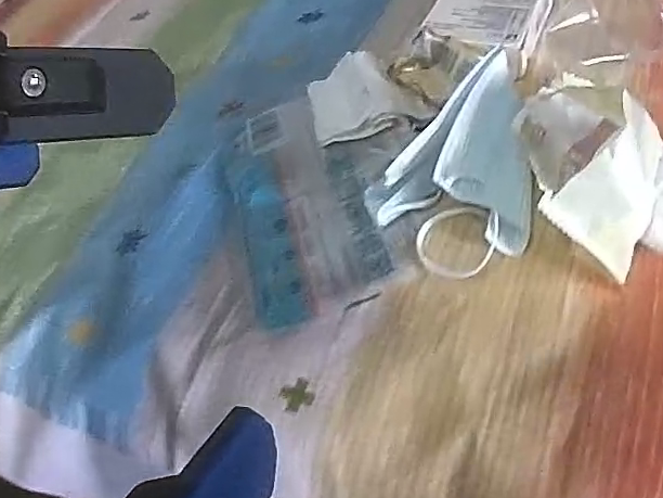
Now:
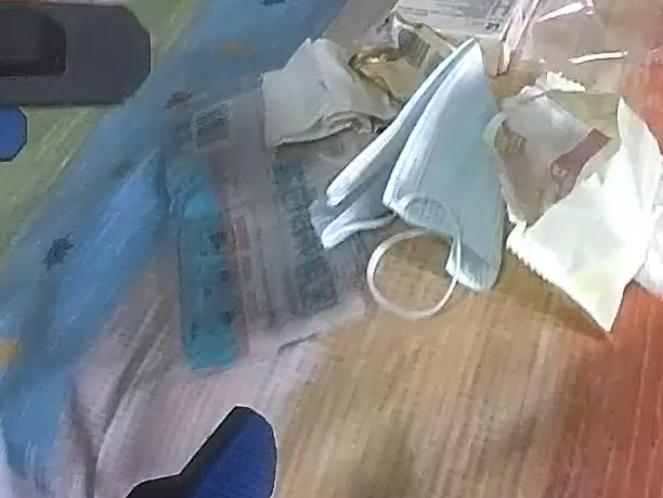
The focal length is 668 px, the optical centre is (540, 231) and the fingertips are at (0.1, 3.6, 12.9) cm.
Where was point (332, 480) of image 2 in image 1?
[395, 413]
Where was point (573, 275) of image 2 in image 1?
[593, 234]
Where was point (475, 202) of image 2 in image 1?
[507, 180]
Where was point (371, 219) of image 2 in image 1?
[418, 200]
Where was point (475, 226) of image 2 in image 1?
[508, 200]
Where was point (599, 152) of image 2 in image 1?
[609, 137]
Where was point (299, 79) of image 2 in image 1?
[344, 87]
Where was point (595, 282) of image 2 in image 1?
[611, 240]
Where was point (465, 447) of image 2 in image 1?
[507, 380]
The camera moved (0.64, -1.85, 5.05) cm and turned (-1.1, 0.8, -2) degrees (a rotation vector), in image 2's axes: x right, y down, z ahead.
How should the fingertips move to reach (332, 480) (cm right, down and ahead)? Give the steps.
Match in image 1: (395, 413)
Lens distortion: too large to triangulate
Estimated depth ≈ 21.0 cm
Right of the camera ≈ -7.2 cm
Down from the camera ≈ 8.5 cm
From the fingertips = (right, down, depth) − fingertips = (-7.2, 8.5, 21.0) − (0.1, 3.6, 12.9) = (-7.3, 4.9, 8.1) cm
Is that point where the fingertips would close? no
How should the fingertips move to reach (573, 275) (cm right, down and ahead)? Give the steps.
Match in image 1: (593, 234)
Lens distortion: small
Without the rotation = (593, 234) rotated by (1.1, -0.8, 2) degrees = (584, 223)
Shift in y = 223 − 275 = -52 px
Pixels from centre = 223 − 231 = -8 px
Depth = (focal length × move down − pixels from centre × move ahead) ÷ shift = (668 × (-1.85) − (-8) × 5.05) ÷ (-52) = (-1235.8 − (-40.4)) ÷ (-52) = -1195.4 ÷ (-52) = 23.0 cm
Right of the camera = (x − centre x) × depth ÷ focal length = (573 − 540) × 23.0 ÷ 668 = 1.1 cm
Down from the camera = (y − centre y) × depth ÷ focal length = (275 − 231) × 23.0 ÷ 668 = 1.5 cm
From the fingertips = (right, down, depth) − fingertips = (1.1, 1.5, 23.0) − (0.1, 3.6, 12.9) = (1.0, -2.1, 10.1) cm
Is that point where the fingertips would close? no
